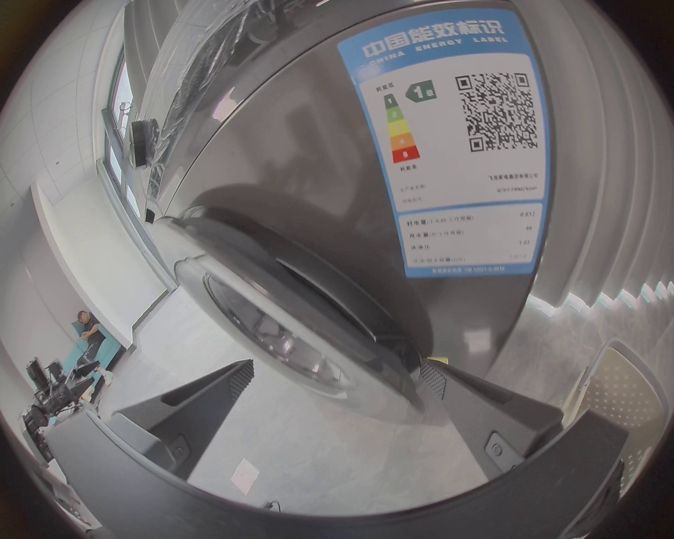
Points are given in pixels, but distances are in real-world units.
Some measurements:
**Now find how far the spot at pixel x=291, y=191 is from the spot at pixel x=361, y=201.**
Just about 0.038 meters.

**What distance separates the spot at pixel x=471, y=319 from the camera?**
It's 0.096 meters away.

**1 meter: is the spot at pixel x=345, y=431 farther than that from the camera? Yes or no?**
No.

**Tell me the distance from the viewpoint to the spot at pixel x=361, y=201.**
About 0.080 meters from the camera.

